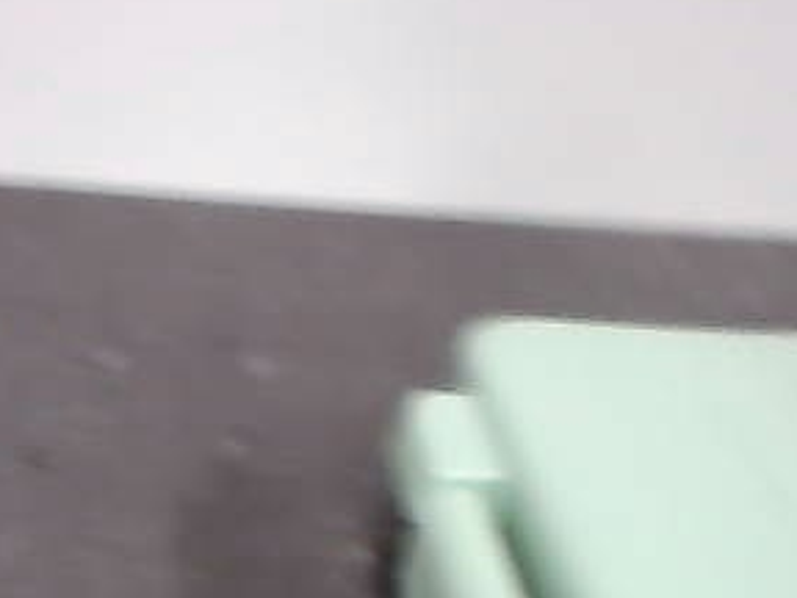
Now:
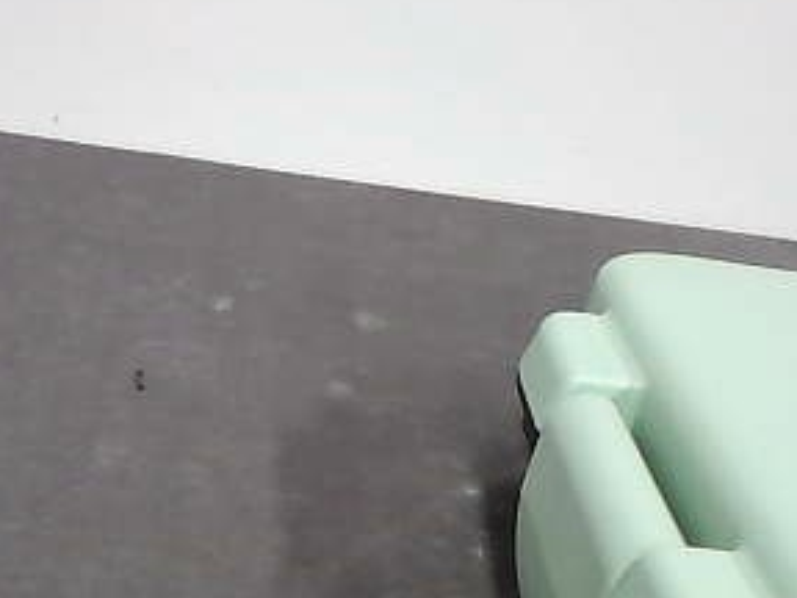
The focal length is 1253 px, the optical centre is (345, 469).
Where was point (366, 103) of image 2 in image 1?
[249, 128]
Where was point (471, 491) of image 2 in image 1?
[362, 554]
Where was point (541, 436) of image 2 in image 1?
[414, 529]
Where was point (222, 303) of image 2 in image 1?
[114, 359]
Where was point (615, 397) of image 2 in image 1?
[481, 489]
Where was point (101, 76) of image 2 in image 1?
out of view
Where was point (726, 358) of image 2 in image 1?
[583, 446]
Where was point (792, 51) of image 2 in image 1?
[661, 56]
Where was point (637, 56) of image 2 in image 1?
[512, 69]
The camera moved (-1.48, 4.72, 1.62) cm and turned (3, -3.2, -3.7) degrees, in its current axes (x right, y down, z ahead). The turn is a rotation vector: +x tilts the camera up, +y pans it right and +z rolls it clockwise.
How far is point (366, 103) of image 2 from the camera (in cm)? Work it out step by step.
In image 1: (249, 128)
Lens distortion: small
Corrected for the turn = (249, 128) rotated by (-3, 3.2, 3.7) degrees = (340, 195)
Shift in y = 195 - 103 = 92 px
Pixels from centre = 195 - 469 = -274 px
Depth = (focal length · move down - pixels from centre · move ahead) / shift = (1253 · 4.72 - (-274) · 1.62) / 92 = (5914.16 - (-443.88)) / 92 = 6358.04 / 92 = 69.1 cm
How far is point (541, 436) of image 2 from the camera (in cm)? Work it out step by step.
In image 1: (414, 529)
Lens distortion: small
Corrected for the turn = (414, 529) rotated by (-3, 3.2, 3.7) degrees = (479, 602)
Shift in y = 602 - 436 = 166 px
Pixels from centre = 602 - 469 = 133 px
Depth = (focal length · move down - pixels from centre · move ahead) / shift = (1253 · 4.72 - 133 · 1.62) / 166 = (5914.16 - 215.46) / 166 = 5698.7 / 166 = 34.3 cm
